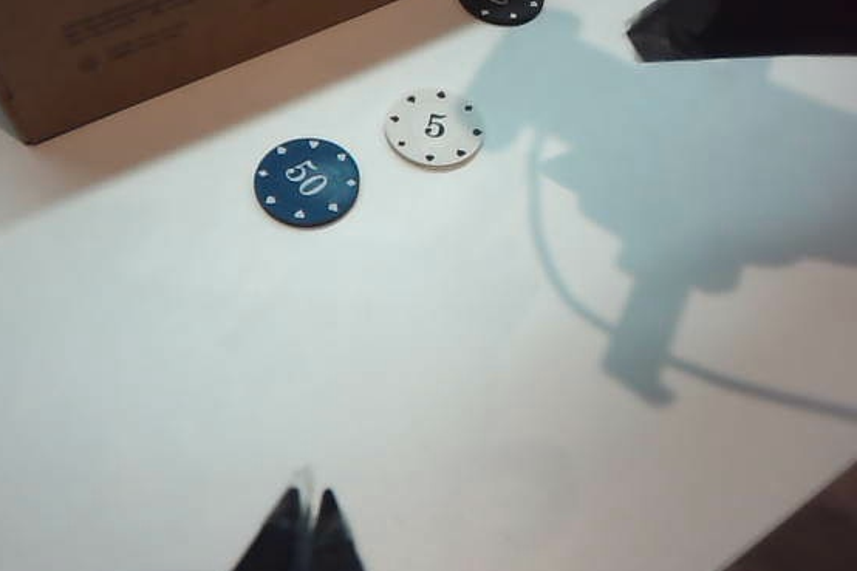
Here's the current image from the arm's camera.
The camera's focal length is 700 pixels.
The axial distance from the jaws to the white chip is 19.2 centimetres.
For alignment with the white chip, the direction of travel is right.
